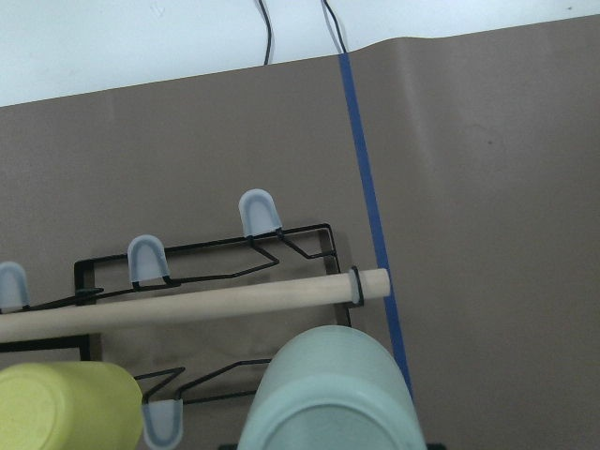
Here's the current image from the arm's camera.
[request] The spot at pixel (x=432, y=201) — depth? Report lengths in inches.
[reply] 15.6in.
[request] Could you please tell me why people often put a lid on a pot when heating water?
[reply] A lid traps heat and steam, so the water boils faster.
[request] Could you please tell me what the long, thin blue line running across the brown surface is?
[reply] A strip of blue tape
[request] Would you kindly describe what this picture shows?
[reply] A black wire rack with pale-tipped prongs lies on a brown surface with a light rod across it, beside a strip of blue tape, with a yellow cup-like object and a pale green one in the foreground.
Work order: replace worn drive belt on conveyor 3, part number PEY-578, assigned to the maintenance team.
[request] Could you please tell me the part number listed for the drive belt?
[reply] The part number listed is PEY-578.
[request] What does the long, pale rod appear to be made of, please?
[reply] It appears to be made of wood.
[request] How far away does the wooden dowel at (x=187, y=305) sit from the point where this was shot? Report lengths in inches.
[reply] 8.1in.
